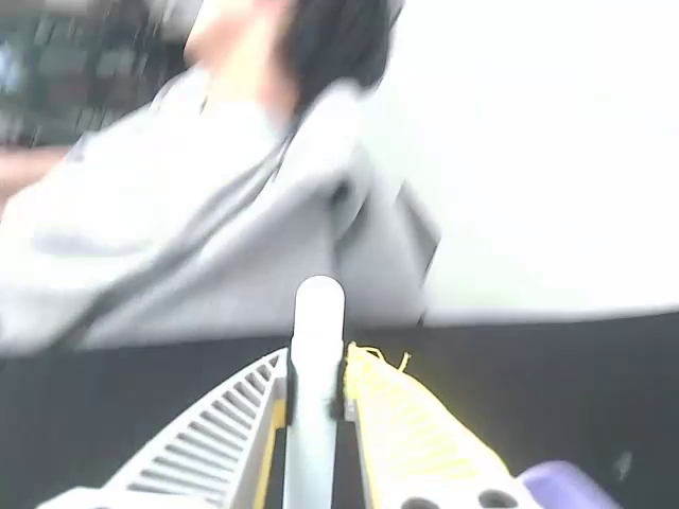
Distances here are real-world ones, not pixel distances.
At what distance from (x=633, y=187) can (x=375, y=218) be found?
45.1 centimetres

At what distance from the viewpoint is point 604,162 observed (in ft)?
2.481

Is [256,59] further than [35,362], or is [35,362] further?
[256,59]

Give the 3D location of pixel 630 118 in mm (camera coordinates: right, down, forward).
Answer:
(451, -195, 719)

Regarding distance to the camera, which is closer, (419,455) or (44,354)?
(419,455)

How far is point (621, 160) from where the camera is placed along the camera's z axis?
2.400ft

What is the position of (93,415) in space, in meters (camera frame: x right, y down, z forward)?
(-0.175, 0.125, 0.364)

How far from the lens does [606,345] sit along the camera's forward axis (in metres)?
0.516

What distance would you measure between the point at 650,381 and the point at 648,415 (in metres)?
0.047

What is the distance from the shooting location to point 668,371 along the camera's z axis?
0.501 meters

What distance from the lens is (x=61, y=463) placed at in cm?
33.4

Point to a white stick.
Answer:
(318, 317)

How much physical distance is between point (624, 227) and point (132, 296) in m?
0.688

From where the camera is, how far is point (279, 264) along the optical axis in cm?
46.1

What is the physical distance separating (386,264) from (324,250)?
80 millimetres

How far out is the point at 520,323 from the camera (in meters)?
0.516

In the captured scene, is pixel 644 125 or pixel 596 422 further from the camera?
pixel 644 125

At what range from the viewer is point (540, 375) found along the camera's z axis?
0.467 metres
